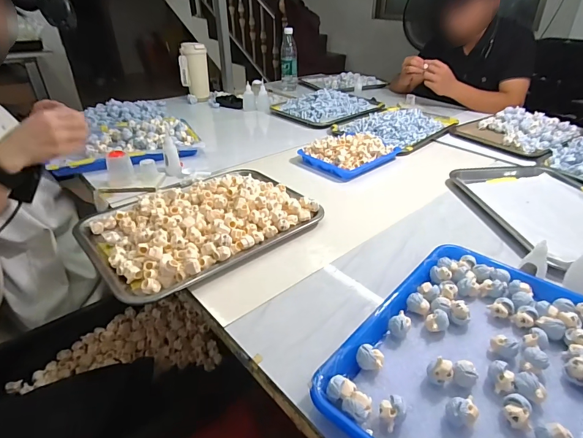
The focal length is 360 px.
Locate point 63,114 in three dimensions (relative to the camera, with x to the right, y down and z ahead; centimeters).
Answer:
(-35.3, -16.3, 58.7)

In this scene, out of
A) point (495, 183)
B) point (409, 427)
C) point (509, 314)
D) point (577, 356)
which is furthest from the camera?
point (495, 183)

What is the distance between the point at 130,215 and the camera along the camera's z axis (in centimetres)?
62.1

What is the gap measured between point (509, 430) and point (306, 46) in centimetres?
238.9

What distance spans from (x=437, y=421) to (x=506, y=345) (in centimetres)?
11.9

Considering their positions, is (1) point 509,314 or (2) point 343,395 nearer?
(2) point 343,395

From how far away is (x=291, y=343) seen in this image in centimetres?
41.9

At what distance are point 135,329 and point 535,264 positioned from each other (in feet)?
2.277

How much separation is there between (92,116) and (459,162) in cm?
101.4

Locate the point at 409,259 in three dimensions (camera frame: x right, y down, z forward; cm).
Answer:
(18.3, 6.2, 54.0)

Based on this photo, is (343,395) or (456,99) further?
(456,99)

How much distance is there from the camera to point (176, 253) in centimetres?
53.1

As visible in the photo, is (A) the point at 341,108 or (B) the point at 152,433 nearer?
(B) the point at 152,433

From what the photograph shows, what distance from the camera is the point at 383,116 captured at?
1016 millimetres

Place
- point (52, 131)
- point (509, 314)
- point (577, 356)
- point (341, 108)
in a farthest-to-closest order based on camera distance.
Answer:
point (341, 108), point (52, 131), point (509, 314), point (577, 356)

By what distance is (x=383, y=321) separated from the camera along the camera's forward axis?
0.410 metres

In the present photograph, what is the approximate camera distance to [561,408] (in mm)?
330

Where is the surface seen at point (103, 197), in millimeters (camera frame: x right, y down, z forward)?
(-364, -42, 729)

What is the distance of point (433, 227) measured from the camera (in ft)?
1.995

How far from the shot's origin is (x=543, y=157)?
84.0cm

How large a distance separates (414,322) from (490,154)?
0.663 metres

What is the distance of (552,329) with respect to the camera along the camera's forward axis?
388 millimetres

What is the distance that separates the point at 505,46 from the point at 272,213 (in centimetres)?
134.1
